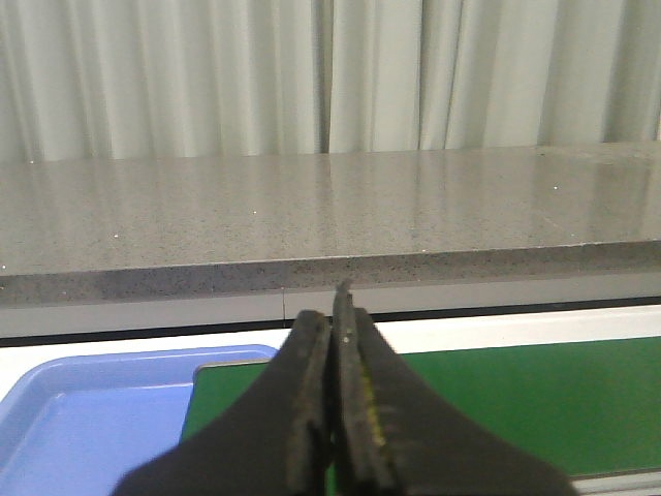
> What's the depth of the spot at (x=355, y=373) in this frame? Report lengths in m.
0.083 m, roughly.
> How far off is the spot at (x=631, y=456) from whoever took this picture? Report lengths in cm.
That's 34.5 cm.
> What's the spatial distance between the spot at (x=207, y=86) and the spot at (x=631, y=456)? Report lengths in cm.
It comes to 107.5 cm.
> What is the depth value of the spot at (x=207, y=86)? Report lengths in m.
Somewhere near 1.174 m.
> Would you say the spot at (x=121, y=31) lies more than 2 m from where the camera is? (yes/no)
No
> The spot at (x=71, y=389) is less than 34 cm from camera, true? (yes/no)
No
